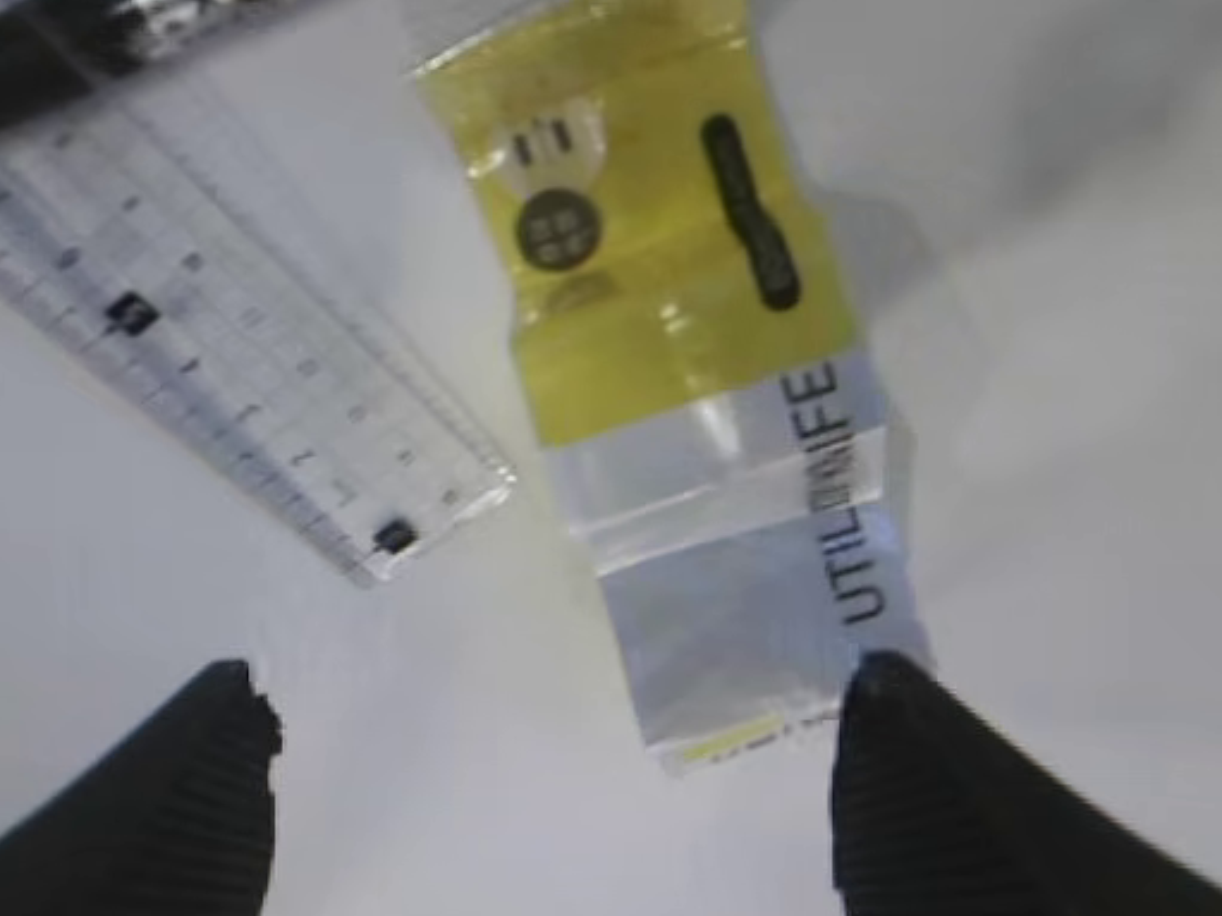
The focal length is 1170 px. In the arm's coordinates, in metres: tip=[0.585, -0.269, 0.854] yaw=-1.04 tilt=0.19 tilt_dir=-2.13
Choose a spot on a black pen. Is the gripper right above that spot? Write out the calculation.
Black pen: at (56, 46)
Going straight down, the gripper lands at: (507, 406)
Offset right in the image ≈ -0.049 m
Offset up in the image ≈ 0.051 m
Image right, in the arm's axes = (cos(yaw), sin(yaw)) = (cos(-1.04), sin(-1.04)) = (0.506, -0.862)
Image up, in the arm's axes = (-sin(yaw), cos(yaw)) = (0.862, 0.506)
Move = offset right × image right + offset up × image up = -0.049 × (0.506, -0.862) + 0.051 × (0.862, 0.506) = (0.019, 0.068) m
Goal = tip + move = (0.585, -0.269) + (0.019, 0.068) = (0.604, -0.201) m
Distance to move = √(0.019² + 0.068²) = 0.071 m
Lined up (within 0.02 m)? 0.071 ≥ 0.02, so no
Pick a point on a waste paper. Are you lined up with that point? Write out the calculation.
Waste paper: at (697, 369)
Going straight down, the gripper lands at: (507, 406)
Offset right in the image ≈ 0.021 m
Offset up in the image ≈ 0.019 m
Image right, in the arm's axes = (cos(yaw), sin(yaw)) = (cos(-1.04), sin(-1.04)) = (0.506, -0.862)
Image up, in the arm's axes = (-sin(yaw), cos(yaw)) = (0.862, 0.506)
Move = offset right × image right + offset up × image up = 0.021 × (0.506, -0.862) + 0.019 × (0.862, 0.506) = (0.027, -0.008) m
Goal = tip + move = (0.585, -0.269) + (0.027, -0.008) = (0.612, -0.277) m
Distance to move = √(0.027² + (-0.008)²) = 0.028 m
Lined up (within 0.02 m)? 0.028 ≥ 0.02, so no
